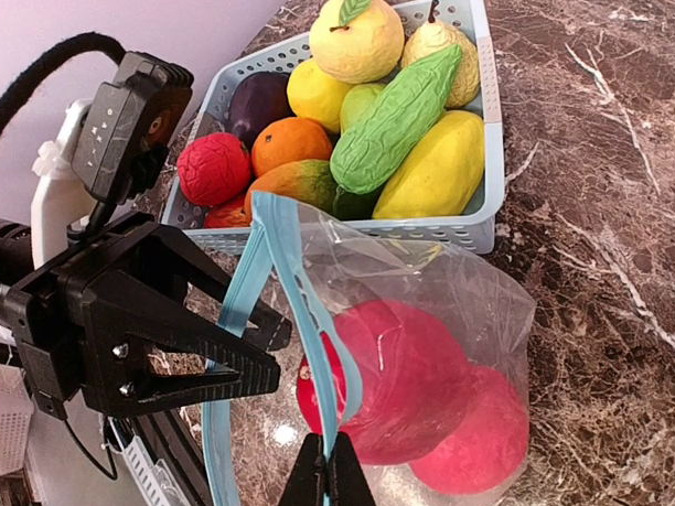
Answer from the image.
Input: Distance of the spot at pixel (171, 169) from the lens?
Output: Close to 20.3in.
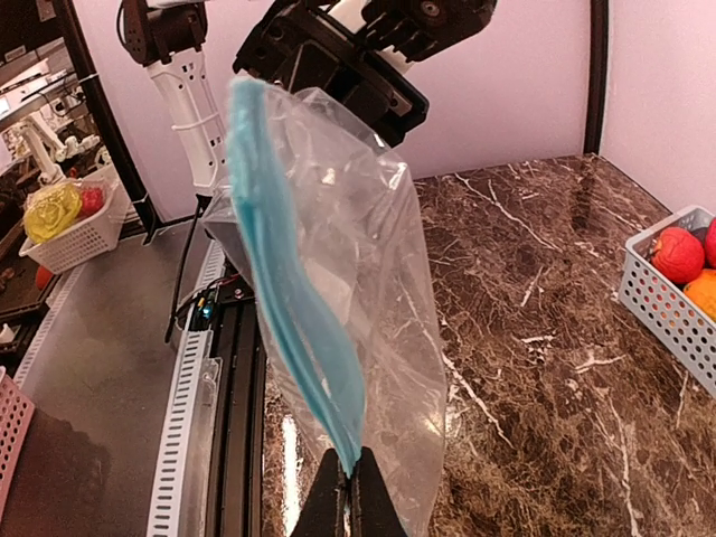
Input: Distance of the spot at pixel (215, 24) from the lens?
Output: Close to 21.2in.
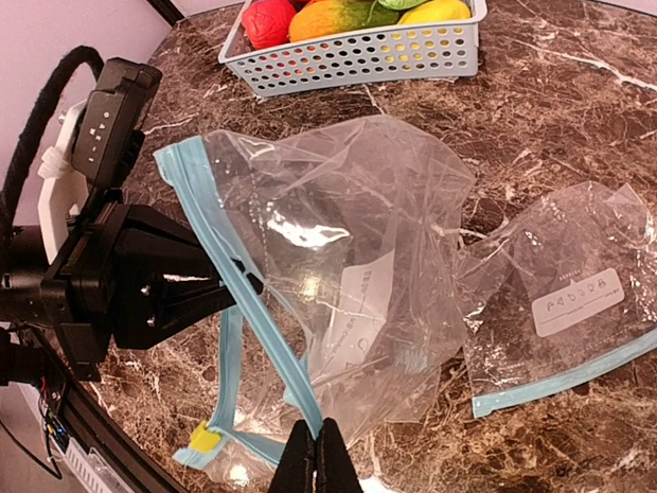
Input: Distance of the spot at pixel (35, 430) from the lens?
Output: Close to 16.1in.
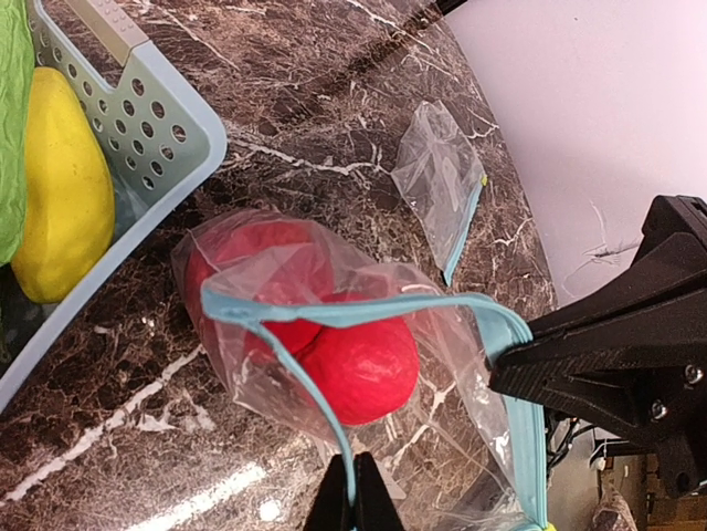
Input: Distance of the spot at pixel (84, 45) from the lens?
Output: Close to 7.0in.
